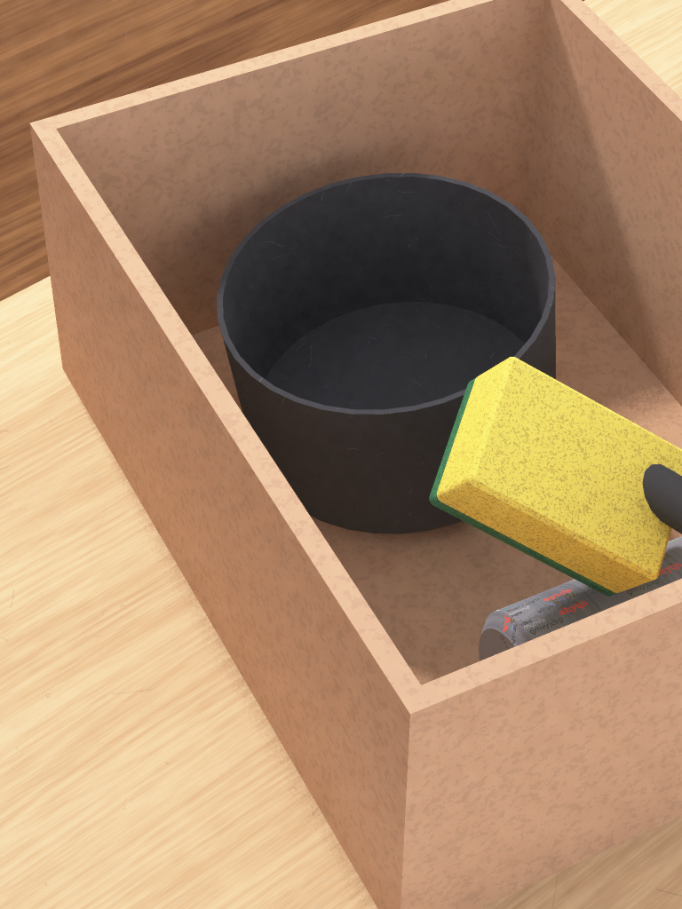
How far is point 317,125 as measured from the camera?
3.539ft

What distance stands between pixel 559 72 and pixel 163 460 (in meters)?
0.32

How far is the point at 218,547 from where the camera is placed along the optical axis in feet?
3.09

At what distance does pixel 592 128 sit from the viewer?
3.581ft

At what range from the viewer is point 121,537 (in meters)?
1.04

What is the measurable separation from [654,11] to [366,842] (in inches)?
27.70

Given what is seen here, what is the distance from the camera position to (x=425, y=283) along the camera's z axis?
1121mm

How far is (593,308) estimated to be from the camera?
1.16m

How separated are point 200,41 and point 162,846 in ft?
2.79

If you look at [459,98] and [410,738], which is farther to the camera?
[459,98]

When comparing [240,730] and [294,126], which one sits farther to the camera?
[294,126]

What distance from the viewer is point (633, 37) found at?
4.406ft

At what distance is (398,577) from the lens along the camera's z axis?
3.350ft

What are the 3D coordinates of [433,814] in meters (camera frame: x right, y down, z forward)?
(0.037, 0.145, 0.819)

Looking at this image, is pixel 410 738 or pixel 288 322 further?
pixel 288 322

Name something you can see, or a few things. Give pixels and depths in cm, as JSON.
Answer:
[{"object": "pot", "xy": [385, 337], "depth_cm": 111.8}]

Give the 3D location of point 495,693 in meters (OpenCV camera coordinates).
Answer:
(0.059, 0.092, 0.778)

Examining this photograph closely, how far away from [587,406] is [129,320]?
0.724 ft
